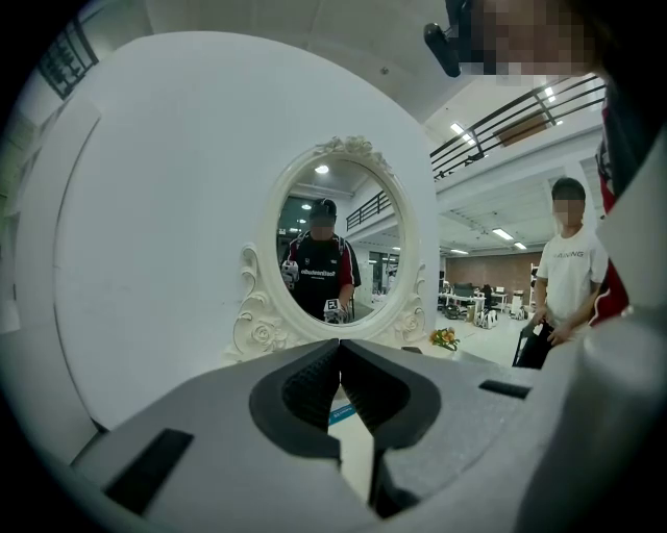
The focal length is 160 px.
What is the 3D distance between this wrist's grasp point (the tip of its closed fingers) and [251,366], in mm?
67

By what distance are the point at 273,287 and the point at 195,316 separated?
263 millimetres

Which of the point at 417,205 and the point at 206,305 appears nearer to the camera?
the point at 206,305

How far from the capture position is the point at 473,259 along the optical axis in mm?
4955

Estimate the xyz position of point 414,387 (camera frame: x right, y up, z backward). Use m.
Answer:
(0.032, -0.050, -0.050)

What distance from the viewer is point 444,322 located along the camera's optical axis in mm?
4034

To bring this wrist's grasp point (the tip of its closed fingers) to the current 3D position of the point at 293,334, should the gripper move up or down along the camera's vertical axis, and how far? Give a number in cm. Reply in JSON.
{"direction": "down", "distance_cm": 14.8}

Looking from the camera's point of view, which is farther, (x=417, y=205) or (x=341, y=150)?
(x=417, y=205)

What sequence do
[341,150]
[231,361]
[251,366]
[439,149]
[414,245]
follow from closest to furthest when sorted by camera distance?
[251,366] < [231,361] < [341,150] < [414,245] < [439,149]

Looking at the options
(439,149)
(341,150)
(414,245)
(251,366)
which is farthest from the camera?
(439,149)

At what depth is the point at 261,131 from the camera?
1.310 ft

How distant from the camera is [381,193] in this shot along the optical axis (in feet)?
1.841

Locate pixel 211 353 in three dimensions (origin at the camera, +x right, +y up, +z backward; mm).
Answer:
(-372, -269, -362)

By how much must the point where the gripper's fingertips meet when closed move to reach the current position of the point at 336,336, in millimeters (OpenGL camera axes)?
(-5, -167, -341)

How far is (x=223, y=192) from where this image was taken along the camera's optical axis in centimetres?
37.4

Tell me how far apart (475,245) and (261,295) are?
6774 mm

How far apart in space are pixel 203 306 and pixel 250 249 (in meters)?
0.224

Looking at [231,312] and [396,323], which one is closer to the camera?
[231,312]

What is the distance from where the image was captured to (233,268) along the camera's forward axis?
392 millimetres

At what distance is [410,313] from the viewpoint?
0.541 metres

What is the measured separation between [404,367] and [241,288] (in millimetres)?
442

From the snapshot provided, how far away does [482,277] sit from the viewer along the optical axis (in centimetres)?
456.4

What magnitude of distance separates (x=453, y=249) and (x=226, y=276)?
6148mm

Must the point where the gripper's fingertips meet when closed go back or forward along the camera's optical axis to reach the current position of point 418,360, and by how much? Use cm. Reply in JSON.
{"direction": "back", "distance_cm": 3.9}

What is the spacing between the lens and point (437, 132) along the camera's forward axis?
350.2 centimetres

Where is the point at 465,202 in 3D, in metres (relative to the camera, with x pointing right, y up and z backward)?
(2.330, 1.109, -2.245)

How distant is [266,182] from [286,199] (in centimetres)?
7.9
